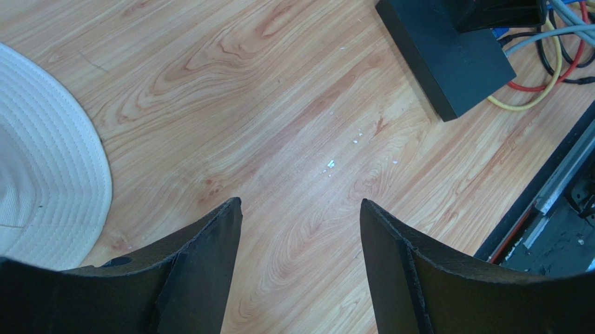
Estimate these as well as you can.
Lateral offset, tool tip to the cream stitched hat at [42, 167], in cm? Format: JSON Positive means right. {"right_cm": -18.9}
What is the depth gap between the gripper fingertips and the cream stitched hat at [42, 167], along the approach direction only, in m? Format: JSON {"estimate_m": 0.058}
